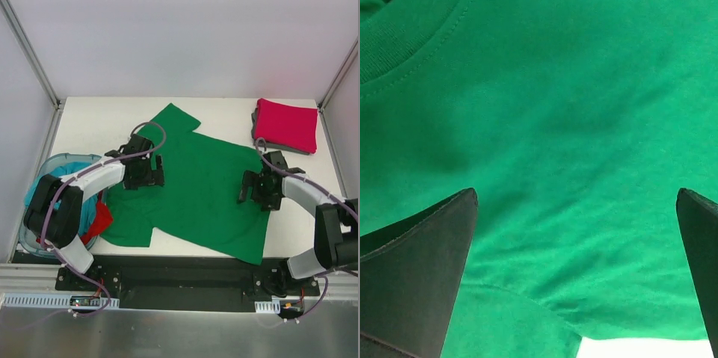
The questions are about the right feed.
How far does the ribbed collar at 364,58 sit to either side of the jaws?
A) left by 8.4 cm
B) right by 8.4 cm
A) left by 8.4 cm
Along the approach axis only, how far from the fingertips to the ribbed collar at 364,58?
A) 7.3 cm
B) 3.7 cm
B) 3.7 cm
